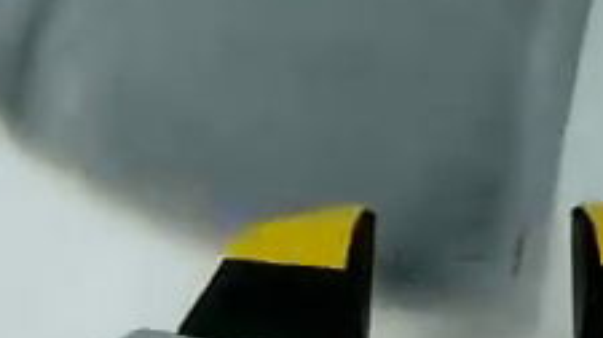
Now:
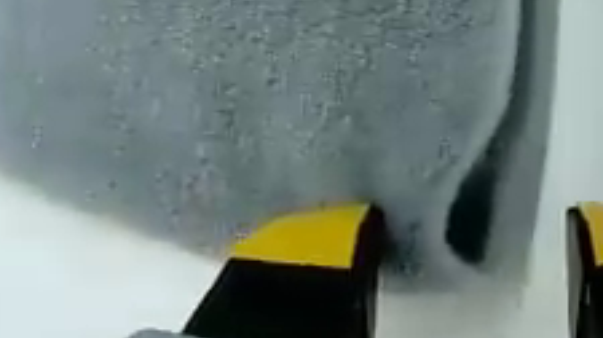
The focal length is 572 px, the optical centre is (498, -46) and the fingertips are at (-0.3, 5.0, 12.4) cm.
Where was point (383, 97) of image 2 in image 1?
[415, 139]
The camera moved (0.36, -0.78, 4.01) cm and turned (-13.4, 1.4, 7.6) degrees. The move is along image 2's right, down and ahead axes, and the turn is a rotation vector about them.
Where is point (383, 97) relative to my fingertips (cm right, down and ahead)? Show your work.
In image 1: (415, 139)
Lens distortion: too large to triangulate
Depth ≈ 13.2 cm
Right of the camera ≈ -2.8 cm
Down from the camera ≈ 3.4 cm
From the fingertips = (right, down, depth) − fingertips = (-2.8, 3.4, 13.2) − (-0.3, 5.0, 12.4) = (-2.5, -1.6, 0.8) cm
Between the fingers? maybe
